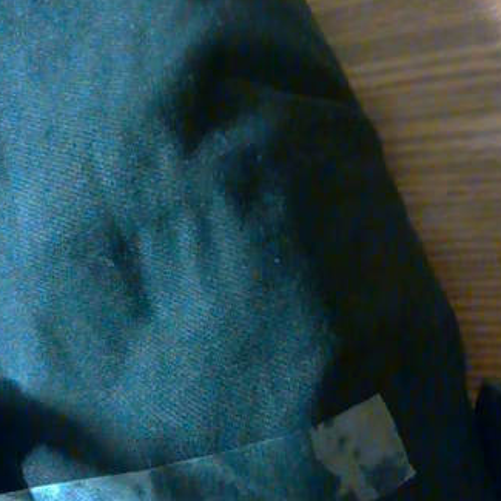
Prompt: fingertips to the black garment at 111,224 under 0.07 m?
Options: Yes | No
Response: Yes

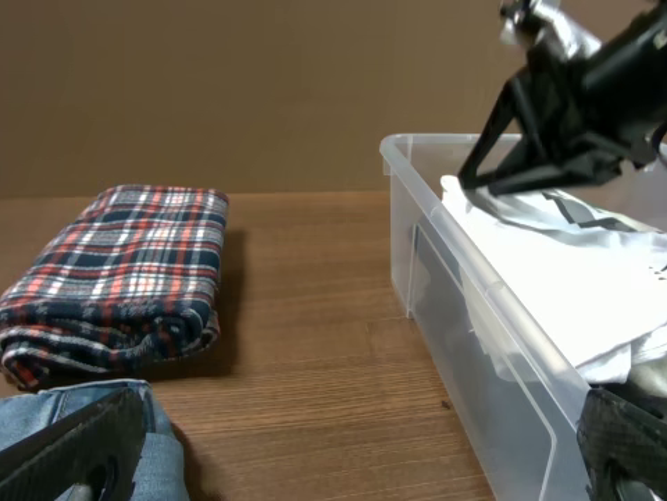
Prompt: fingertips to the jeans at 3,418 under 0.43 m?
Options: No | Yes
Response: Yes

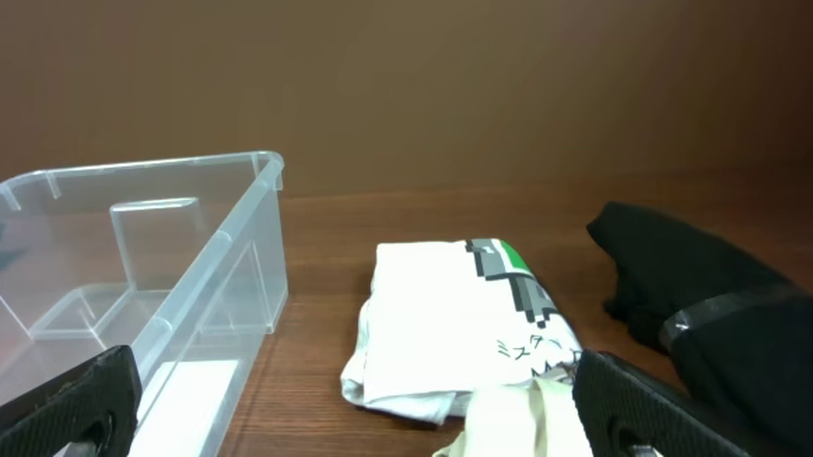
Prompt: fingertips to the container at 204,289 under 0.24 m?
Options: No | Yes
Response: Yes

